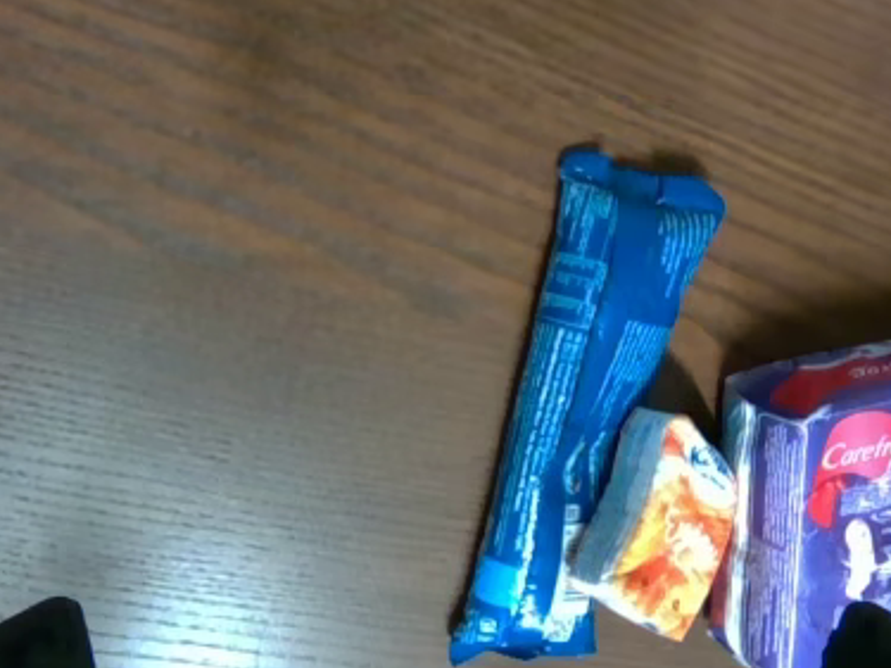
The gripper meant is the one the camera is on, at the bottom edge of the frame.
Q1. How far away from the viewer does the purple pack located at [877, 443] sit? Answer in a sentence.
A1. The purple pack is at a depth of 28.0 cm.

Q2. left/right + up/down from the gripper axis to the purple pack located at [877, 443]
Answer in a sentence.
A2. The in-plane displacement from the gripper axis to the purple pack located at [877, 443] amounts to 15.5 cm to the right and 7.4 cm down.

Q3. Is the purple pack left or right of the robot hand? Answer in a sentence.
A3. To center on the purple pack, the arm must translate right.

